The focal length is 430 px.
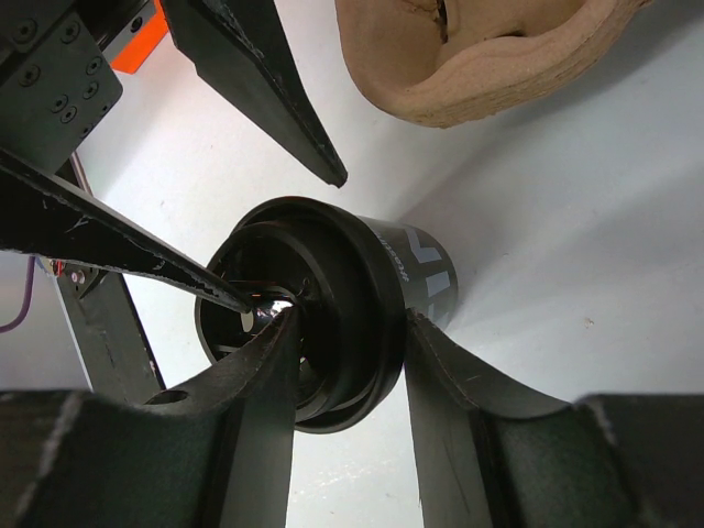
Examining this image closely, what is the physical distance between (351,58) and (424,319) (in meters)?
0.11

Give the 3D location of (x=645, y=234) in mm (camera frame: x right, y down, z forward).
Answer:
(118, -13, 175)

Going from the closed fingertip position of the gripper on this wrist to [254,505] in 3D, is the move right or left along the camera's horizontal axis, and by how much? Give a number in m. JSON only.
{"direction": "left", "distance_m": 0.017}

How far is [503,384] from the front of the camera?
8.3 cm

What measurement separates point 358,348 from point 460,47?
0.463 feet

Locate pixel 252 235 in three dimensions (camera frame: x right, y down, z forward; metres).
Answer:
(-0.037, -0.011, 0.151)

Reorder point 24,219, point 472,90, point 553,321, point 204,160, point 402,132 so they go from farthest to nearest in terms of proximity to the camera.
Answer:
point 204,160, point 402,132, point 553,321, point 472,90, point 24,219

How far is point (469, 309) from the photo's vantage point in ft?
0.72

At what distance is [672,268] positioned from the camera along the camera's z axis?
0.17m

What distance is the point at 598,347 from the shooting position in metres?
0.19

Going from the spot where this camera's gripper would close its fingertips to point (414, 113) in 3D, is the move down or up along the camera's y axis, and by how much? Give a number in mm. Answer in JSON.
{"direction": "up", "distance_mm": 74}

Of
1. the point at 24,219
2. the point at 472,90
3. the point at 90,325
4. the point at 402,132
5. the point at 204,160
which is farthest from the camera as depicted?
the point at 90,325

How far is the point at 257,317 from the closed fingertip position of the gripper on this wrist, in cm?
3.6

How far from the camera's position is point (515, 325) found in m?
0.21

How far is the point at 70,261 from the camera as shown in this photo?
104mm

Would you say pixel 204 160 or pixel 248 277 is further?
pixel 204 160

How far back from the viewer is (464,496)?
0.07m

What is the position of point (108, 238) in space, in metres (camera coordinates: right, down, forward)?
(-0.062, -0.007, 0.107)

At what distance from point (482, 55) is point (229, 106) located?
21.3 cm

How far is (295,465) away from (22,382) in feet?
1.60

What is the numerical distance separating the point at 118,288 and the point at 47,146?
312 millimetres

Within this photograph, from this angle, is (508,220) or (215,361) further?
(508,220)

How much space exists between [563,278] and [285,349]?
0.14 metres

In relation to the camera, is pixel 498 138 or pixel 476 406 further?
pixel 498 138

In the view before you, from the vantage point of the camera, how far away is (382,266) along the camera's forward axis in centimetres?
13.7

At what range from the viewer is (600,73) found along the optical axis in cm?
17.8

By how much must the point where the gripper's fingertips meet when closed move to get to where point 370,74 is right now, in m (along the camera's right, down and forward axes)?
(0.006, -0.092, 0.019)
